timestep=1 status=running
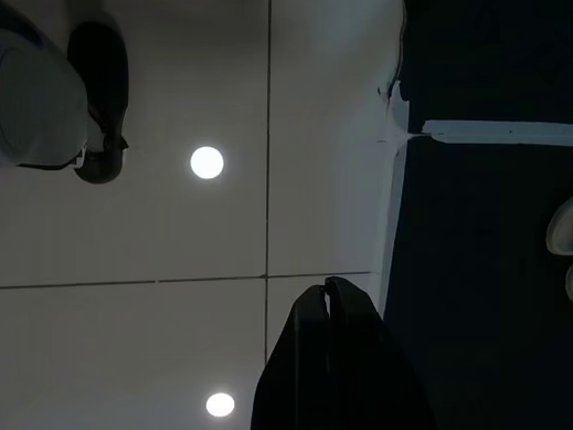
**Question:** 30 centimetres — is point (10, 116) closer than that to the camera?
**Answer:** Yes.

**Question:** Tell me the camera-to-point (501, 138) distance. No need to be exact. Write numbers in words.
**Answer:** Sixty-five centimetres.

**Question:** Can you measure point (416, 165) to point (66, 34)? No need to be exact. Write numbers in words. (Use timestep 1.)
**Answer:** Forty-eight centimetres.

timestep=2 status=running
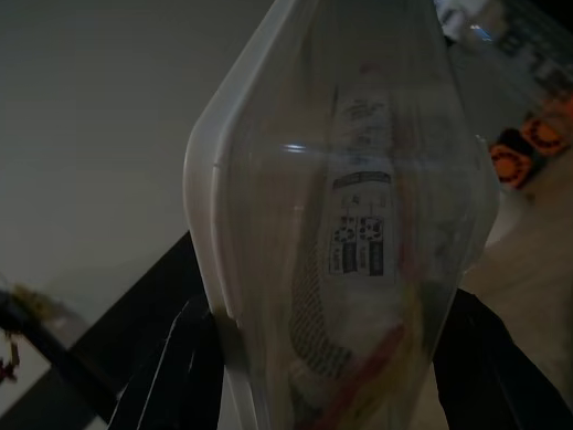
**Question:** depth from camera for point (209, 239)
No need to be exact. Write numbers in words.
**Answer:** Eight centimetres.

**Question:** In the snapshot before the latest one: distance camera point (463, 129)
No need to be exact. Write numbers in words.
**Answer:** Sixty-four centimetres.

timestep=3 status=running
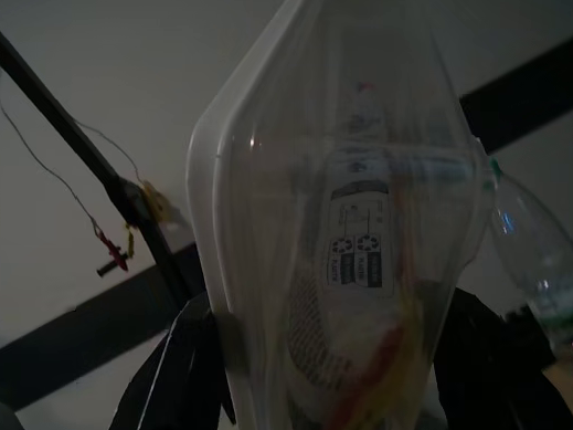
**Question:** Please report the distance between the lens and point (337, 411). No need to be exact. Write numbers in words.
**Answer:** Ten centimetres.

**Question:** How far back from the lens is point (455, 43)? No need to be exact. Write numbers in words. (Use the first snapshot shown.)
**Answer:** Sixty-one centimetres.

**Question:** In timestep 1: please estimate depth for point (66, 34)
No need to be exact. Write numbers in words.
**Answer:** Fifty-two centimetres.

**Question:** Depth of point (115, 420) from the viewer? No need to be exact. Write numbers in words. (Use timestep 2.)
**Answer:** Seven centimetres.

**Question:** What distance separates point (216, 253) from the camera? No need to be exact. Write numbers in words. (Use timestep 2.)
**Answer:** Eight centimetres.

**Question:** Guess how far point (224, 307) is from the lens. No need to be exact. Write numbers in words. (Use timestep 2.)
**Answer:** Nine centimetres.

